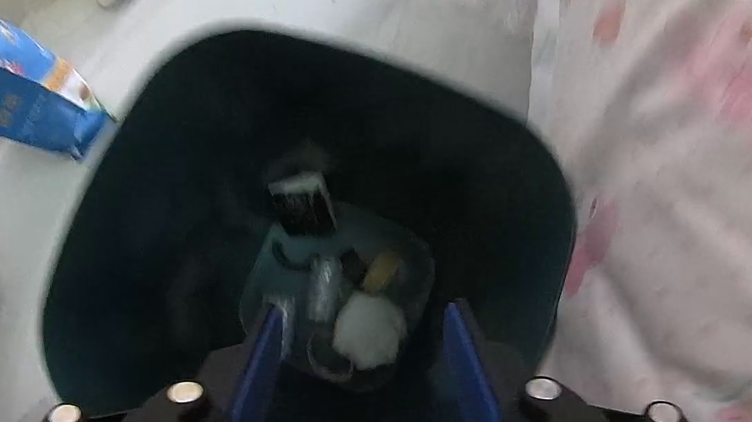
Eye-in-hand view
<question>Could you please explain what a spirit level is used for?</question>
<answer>It is used to check whether a surface is perfectly horizontal or vertical.</answer>
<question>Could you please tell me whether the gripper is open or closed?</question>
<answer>It is open.</answer>
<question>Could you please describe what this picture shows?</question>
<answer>A gripper is held over a dark bin with a few small items at the bottom, with pale fabric with pink patches on the right and a blue packet on the left.</answer>
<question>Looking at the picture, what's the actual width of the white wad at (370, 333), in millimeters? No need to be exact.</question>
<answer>The real width of the white wad at (370, 333) is roughly 66 millimeters.</answer>
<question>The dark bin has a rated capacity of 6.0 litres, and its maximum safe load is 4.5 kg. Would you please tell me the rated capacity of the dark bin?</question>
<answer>6.0 litres</answer>
